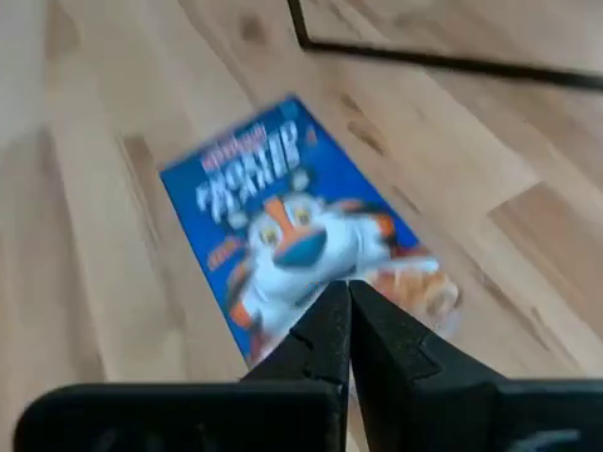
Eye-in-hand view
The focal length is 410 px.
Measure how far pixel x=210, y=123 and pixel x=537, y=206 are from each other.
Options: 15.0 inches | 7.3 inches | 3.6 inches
7.3 inches
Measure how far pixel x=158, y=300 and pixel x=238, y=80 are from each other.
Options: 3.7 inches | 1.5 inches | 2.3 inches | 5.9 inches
5.9 inches
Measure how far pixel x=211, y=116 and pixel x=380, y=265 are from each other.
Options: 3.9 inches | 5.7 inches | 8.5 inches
5.7 inches
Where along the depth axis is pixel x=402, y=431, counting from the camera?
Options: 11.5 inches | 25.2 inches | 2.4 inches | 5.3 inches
2.4 inches
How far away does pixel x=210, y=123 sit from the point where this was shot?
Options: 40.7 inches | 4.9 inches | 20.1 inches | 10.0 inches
10.0 inches
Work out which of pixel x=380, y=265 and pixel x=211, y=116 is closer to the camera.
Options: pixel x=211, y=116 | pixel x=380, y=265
pixel x=380, y=265
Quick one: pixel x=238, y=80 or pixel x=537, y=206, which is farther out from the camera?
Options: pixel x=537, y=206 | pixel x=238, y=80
pixel x=238, y=80
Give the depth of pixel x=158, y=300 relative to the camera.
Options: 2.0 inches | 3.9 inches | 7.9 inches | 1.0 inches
7.9 inches
